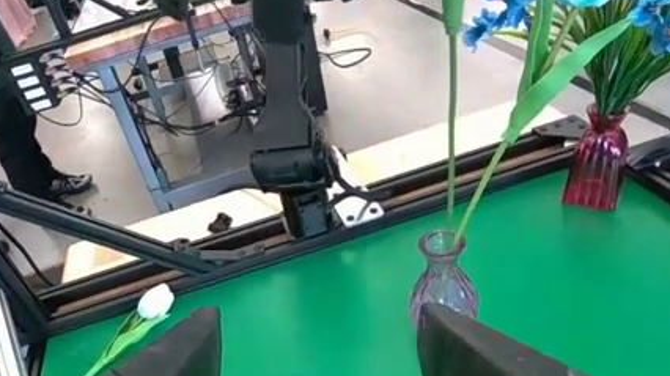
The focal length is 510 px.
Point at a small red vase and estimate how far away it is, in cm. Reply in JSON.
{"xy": [596, 176], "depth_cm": 54.8}
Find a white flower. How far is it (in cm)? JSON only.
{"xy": [159, 298], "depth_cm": 58.2}
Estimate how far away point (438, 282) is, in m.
0.443
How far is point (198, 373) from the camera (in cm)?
8.5
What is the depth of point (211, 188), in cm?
211.0
